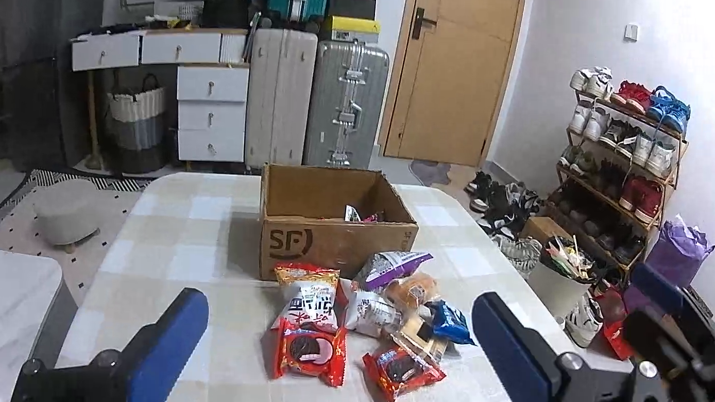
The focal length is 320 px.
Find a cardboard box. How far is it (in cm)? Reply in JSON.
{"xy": [304, 201], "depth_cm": 53.6}
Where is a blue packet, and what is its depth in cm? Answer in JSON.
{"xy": [447, 319], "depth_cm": 34.2}
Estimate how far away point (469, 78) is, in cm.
205.1
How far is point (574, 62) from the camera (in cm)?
149.7
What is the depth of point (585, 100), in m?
1.242
